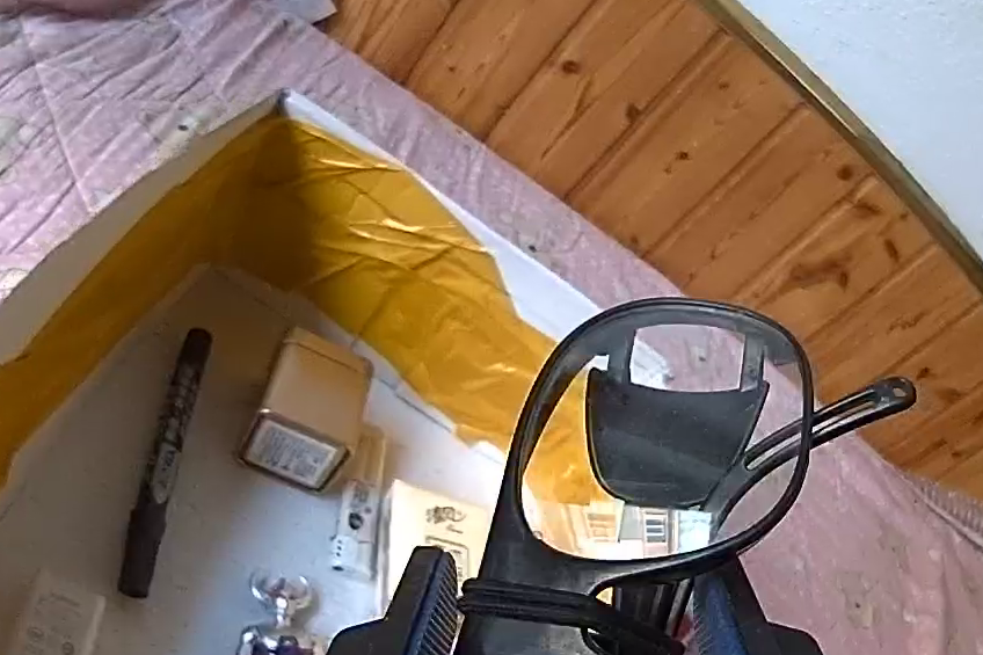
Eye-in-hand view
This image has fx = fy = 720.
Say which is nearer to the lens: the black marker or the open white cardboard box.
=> the open white cardboard box
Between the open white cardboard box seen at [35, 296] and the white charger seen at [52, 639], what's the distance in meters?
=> approximately 0.117 meters
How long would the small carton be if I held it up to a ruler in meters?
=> approximately 0.065 meters
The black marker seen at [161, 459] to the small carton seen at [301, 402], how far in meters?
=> approximately 0.066 meters
